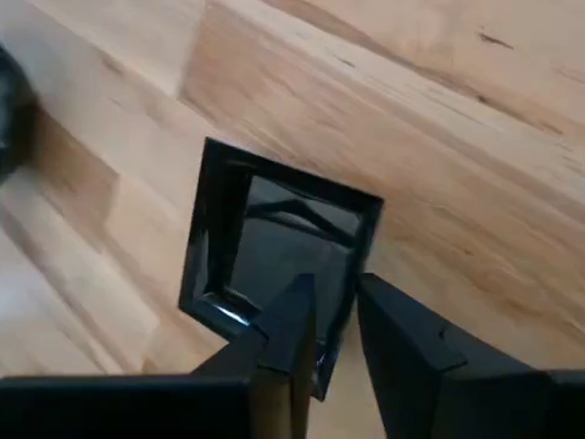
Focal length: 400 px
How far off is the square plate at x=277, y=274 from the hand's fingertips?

The gap is 28 millimeters.

